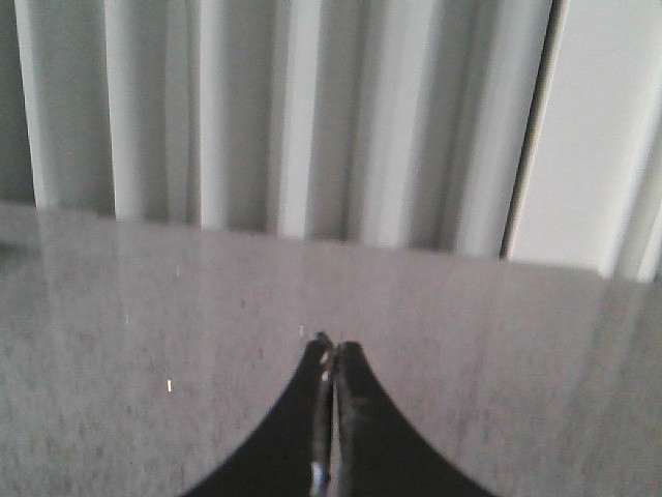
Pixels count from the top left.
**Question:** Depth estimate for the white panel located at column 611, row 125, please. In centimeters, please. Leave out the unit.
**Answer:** 58.8

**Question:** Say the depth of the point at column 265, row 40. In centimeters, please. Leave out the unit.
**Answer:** 63.9

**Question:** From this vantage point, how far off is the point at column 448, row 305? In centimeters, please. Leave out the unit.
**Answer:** 52.5

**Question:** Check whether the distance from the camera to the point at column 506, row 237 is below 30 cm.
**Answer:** No

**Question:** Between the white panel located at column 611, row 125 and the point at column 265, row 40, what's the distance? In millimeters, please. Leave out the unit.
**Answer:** 426

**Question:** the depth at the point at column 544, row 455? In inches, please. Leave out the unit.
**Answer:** 13.3

